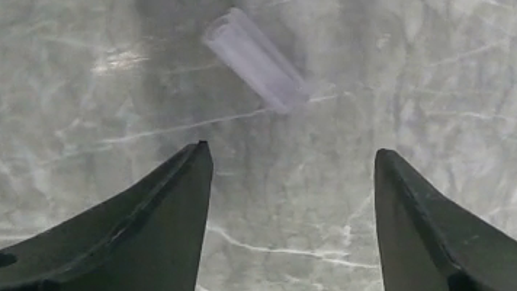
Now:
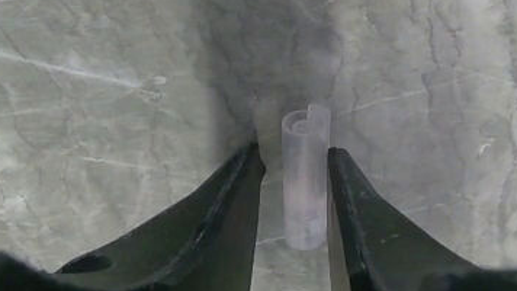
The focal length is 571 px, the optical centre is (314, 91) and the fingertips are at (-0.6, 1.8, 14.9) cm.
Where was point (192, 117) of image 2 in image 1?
[145, 1]
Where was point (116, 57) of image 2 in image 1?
out of view
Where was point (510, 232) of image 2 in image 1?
[403, 120]
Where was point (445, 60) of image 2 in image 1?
out of view
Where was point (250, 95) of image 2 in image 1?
out of view
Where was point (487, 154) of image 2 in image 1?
[385, 49]
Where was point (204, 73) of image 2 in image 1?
out of view
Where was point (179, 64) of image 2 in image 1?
out of view
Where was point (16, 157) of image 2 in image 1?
out of view
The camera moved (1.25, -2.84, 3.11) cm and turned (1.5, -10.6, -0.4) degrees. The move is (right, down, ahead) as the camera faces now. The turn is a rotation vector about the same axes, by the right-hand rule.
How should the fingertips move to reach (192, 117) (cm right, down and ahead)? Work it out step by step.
In image 1: (145, 1)
Lens distortion: small
Without the rotation = (145, 1) rotated by (-1.5, 10.6, 0.4) degrees = (256, 18)
Disparity in y = 18 - 117 = -99 px
Pixels from centre = 18 - 91 = -73 px
Depth = (focal length × move down - pixels from centre × move ahead) / disparity = (571 × (-2.84) - (-73) × 3.11) / (-99) = (-1621.64 - (-227.03)) / (-99) = -1394.61 / (-99) = 14.1 cm
Right of the camera = (x - centre x) × depth / focal length = (192 - 314) × 14.1 / 571 = -3.0 cm
Down from the camera = (y - centre y) × depth / focal length = (117 - 91) × 14.1 / 571 = 0.6 cm
Offset = (right, down, depth) - fingertips = (-3.0, 0.6, 14.1) - (-0.6, 1.8, 14.9) = (-2.4, -1.2, -0.8) cm
Between the fingers? maybe
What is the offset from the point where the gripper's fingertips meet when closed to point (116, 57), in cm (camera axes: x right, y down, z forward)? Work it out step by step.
In image 1: out of view, so can't triangulate
Estimated depth ≈ 13.0 cm
Right of the camera = (x - centre x) × depth / focal length = (116 - 314) × 13.0 / 571 = -4.5 cm
Down from the camera = (y - centre y) × depth / focal length = (57 - 91) × 13.0 / 571 = -0.8 cm
Offset = (right, down, depth) - fingertips = (-4.5, -0.8, 13.0) - (-0.6, 1.8, 14.9) = (-3.9, -2.6, -1.9) cm
Between the fingers? no
